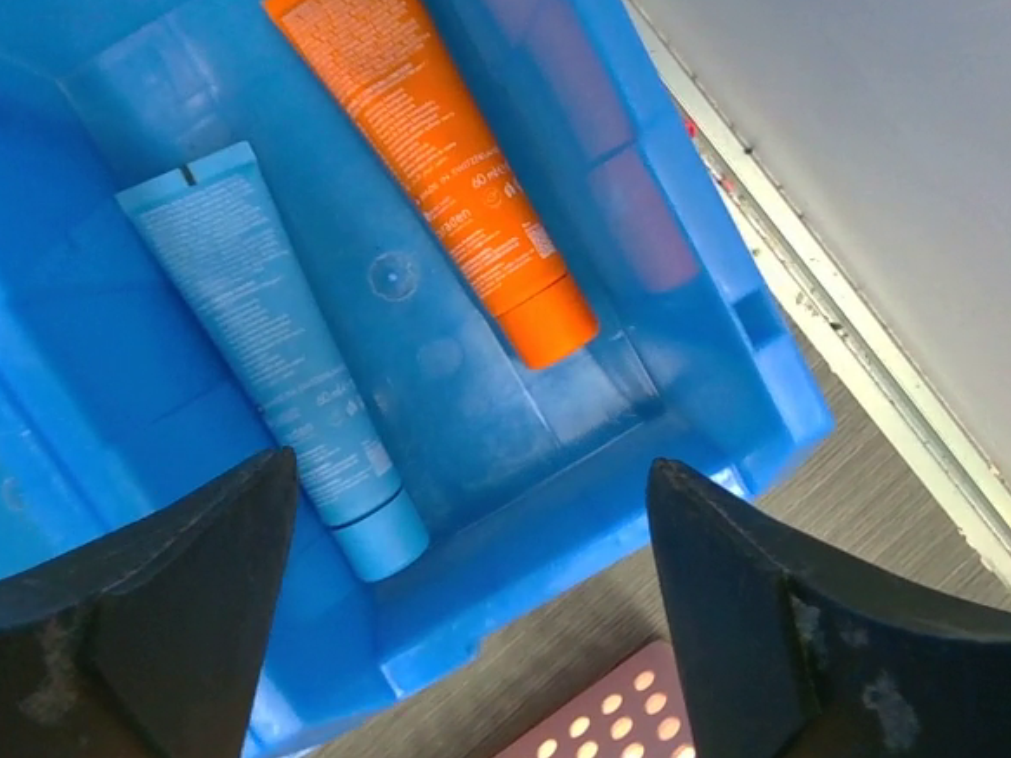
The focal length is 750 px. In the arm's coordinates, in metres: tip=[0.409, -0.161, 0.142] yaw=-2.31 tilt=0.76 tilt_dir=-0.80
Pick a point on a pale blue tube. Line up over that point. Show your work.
Pale blue tube: at (203, 210)
Where the gripper would land: (455, 391)
Offset right in the image ≈ -0.083 m
Offset up in the image ≈ 0.063 m
Image right, in the arm's axes = (cos(yaw), sin(yaw)) = (cos(-2.31), sin(-2.31)) = (-0.674, -0.739)
Image up, in the arm's axes = (-sin(yaw), cos(yaw)) = (0.739, -0.674)
Move = offset right × image right + offset up × image up = -0.083 × (-0.674, -0.739) + 0.063 × (0.739, -0.674) = (0.102, 0.019) m
Goal = tip + move = (0.409, -0.161) + (0.102, 0.019) = (0.511, -0.142) m
Distance to move = √(0.102² + 0.019²) = 0.104 m
Lined up before the move (within 0.02 m)? 0.104 ≥ 0.02, so no
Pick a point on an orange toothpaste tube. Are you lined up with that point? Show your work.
Orange toothpaste tube: at (351, 18)
Where the gripper would land: (455, 391)
Offset right in the image ≈ -0.033 m
Offset up in the image ≈ 0.123 m
Image right, in the arm's axes = (cos(yaw), sin(yaw)) = (cos(-2.31), sin(-2.31)) = (-0.674, -0.739)
Image up, in the arm's axes = (-sin(yaw), cos(yaw)) = (0.739, -0.674)
Move = offset right × image right + offset up × image up = -0.033 × (-0.674, -0.739) + 0.123 × (0.739, -0.674) = (0.113, -0.059) m
Goal = tip + move = (0.409, -0.161) + (0.113, -0.059) = (0.522, -0.220) m
Distance to move = √(0.113² + (-0.059)²) = 0.127 m
Lined up (within 0.02 m)? 0.127 ≥ 0.02, so no
